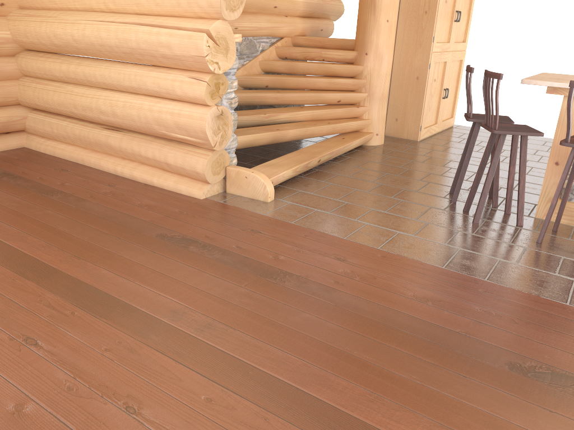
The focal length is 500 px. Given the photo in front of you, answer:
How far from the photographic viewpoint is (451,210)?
4824 millimetres

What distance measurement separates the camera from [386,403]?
2.30 metres

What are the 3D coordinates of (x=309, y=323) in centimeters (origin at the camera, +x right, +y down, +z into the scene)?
(13, 63, 288)

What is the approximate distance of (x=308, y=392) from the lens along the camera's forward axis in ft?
7.70

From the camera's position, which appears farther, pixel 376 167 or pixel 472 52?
pixel 472 52

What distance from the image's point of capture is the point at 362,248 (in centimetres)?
389

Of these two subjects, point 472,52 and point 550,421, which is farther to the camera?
point 472,52

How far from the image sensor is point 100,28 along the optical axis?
192 inches

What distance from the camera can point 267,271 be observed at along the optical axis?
11.4 ft

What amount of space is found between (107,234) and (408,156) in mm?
4313

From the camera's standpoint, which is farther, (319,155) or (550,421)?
(319,155)

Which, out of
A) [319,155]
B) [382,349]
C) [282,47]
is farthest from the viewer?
[282,47]

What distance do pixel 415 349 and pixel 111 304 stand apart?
178 centimetres

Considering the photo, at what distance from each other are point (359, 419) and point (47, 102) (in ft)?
17.3

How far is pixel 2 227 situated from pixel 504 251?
13.1 feet

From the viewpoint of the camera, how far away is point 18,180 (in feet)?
16.7

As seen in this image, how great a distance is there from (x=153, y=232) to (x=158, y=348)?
157 centimetres

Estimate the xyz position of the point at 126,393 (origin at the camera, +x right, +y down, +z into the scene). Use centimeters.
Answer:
(-74, 82, 229)

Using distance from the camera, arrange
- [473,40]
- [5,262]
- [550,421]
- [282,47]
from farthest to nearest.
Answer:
[473,40] > [282,47] > [5,262] > [550,421]

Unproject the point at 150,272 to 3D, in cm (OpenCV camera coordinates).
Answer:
(-93, 39, 338)

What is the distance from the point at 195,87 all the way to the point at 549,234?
3396 mm

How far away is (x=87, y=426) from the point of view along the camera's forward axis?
2089 mm

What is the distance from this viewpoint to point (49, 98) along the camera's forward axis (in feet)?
19.0
